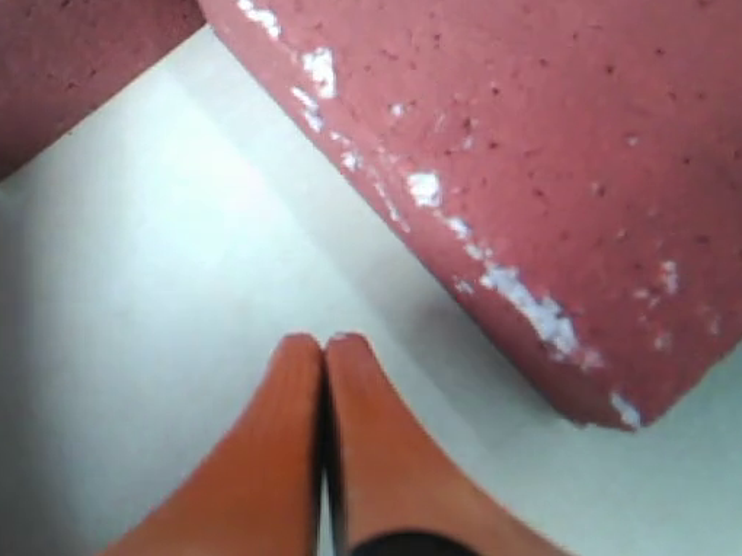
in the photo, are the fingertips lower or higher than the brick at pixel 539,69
lower
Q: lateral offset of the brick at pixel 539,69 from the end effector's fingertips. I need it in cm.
right by 3.3 cm
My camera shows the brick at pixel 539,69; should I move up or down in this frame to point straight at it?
up
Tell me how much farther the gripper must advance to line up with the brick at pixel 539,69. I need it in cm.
1.2 cm
